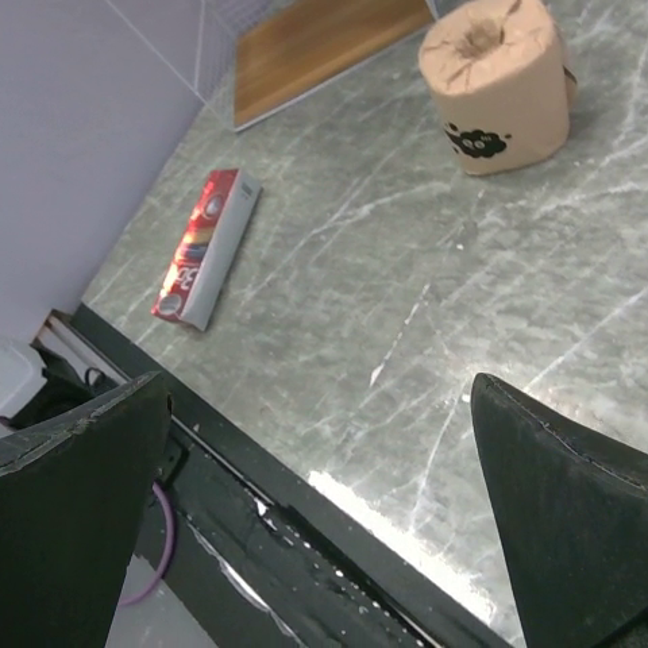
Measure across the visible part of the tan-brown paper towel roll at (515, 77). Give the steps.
Actual size ~ 10.2 cm
Edge pixels: (437, 106), (565, 59)
Size in the image = sqrt((565 - 437)**2 + (106 - 59)**2) = 136 px
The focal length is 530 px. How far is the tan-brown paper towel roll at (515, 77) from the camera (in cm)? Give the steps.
Depth = focal length * actual size / size in the image = 530 * 10.2 / 136 = 39.8 cm
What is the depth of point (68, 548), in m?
0.096
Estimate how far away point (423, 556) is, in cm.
40.1
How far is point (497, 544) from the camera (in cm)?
37.8
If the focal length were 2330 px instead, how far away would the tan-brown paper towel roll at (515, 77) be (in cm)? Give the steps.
Depth = focal length * actual size / size in the image = 2330 * 10.2 / 136 = 174.8 cm
